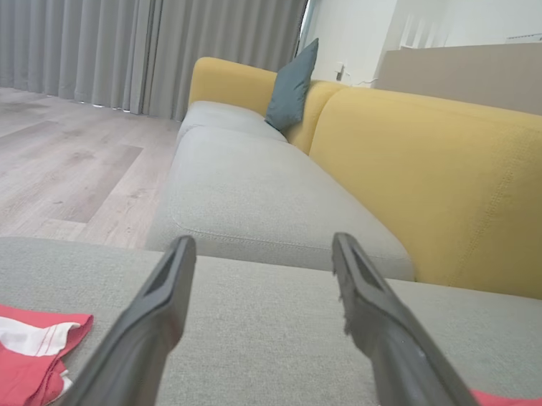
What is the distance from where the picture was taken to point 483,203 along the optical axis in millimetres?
684

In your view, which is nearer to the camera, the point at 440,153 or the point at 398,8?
the point at 440,153

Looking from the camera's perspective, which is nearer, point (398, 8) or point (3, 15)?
point (398, 8)

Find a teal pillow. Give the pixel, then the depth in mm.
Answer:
(291, 88), 1918 mm

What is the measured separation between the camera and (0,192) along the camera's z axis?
4.218 feet

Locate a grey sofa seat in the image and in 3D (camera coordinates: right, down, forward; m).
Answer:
(262, 193), at (-0.021, -0.021, 0.811)

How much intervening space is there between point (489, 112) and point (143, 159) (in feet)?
5.933

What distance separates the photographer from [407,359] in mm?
65

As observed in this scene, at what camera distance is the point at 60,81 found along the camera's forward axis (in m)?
3.336

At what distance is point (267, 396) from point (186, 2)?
3755 millimetres

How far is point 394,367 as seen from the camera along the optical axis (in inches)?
2.58

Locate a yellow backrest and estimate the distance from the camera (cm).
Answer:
[447,177], 77.4 cm

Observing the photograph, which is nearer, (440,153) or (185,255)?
(185,255)

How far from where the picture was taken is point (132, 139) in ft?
8.226

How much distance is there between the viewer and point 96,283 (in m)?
0.372

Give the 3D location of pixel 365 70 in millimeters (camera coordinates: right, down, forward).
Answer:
(530, -747, 2006)

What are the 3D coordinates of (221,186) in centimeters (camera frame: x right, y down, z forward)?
(-11.5, -3.8, 81.0)

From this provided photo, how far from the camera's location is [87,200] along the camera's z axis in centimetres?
140.4

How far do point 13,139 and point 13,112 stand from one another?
0.816 m

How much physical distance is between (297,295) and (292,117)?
1.580 metres
